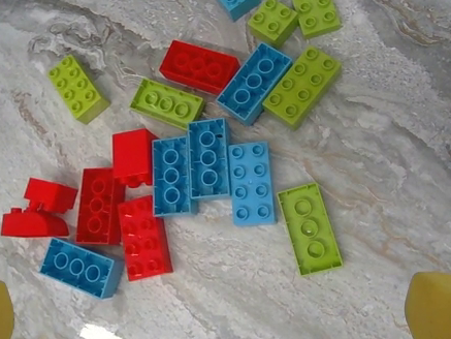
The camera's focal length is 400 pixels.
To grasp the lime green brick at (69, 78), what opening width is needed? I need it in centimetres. 3.2 centimetres
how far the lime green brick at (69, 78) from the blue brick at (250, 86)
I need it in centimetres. 17.7 centimetres
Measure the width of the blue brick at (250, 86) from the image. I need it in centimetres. 3.1 centimetres
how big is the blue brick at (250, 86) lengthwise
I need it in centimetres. 6.4 centimetres
